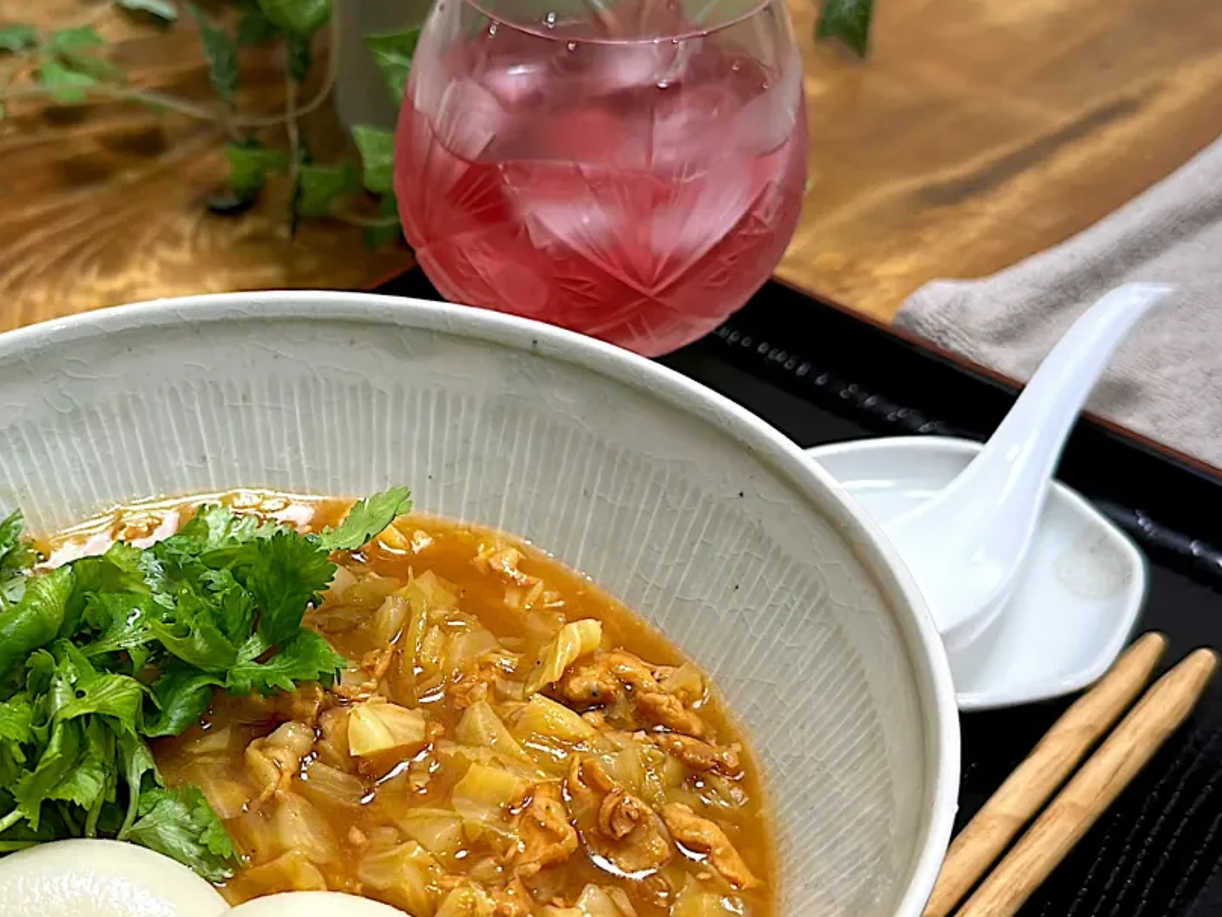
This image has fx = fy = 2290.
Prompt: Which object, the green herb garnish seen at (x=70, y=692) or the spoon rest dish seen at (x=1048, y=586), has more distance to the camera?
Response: Comparing the green herb garnish seen at (x=70, y=692) with the spoon rest dish seen at (x=1048, y=586), the object at greater depth is the spoon rest dish.

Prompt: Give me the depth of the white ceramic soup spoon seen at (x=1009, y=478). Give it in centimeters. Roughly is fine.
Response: From the lens, the white ceramic soup spoon seen at (x=1009, y=478) is about 50 cm away.

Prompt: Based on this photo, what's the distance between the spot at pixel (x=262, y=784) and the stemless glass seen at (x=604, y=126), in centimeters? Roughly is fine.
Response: Taking depth into account, the spot at pixel (x=262, y=784) and the stemless glass seen at (x=604, y=126) are 17 cm apart.

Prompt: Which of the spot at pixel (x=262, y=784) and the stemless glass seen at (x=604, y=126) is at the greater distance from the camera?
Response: In terms of distance to the camera, between the spot at pixel (x=262, y=784) and the stemless glass seen at (x=604, y=126) the larger belongs to the stemless glass seen at (x=604, y=126).

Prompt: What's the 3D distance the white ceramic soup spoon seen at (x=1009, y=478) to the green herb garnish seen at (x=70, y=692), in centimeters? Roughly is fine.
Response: The straight-line distance between the white ceramic soup spoon seen at (x=1009, y=478) and the green herb garnish seen at (x=70, y=692) is 21 cm.

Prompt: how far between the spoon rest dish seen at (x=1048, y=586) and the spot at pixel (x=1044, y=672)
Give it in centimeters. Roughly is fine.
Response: The direct distance between the spoon rest dish seen at (x=1048, y=586) and the spot at pixel (x=1044, y=672) works out to 3 cm.

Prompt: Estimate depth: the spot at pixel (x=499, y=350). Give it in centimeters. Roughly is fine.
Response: From the viewpoint of this photo, the spot at pixel (x=499, y=350) is 45 cm away.

